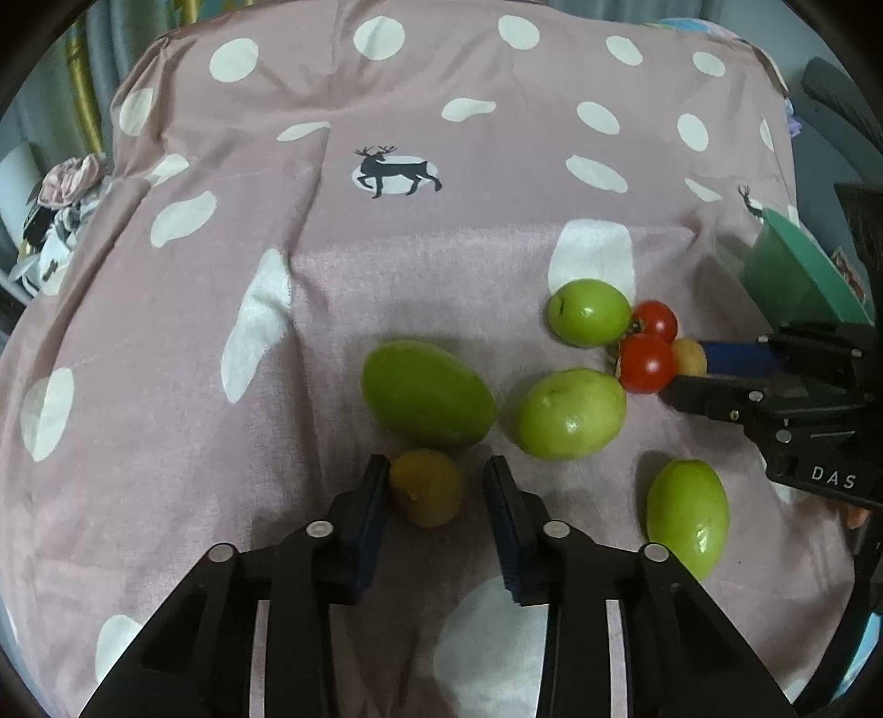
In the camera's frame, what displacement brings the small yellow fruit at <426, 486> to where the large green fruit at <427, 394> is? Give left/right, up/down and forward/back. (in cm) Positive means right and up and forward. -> 0.0, 2.9, 0.8
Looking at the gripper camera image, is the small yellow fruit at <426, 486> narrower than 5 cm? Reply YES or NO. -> YES
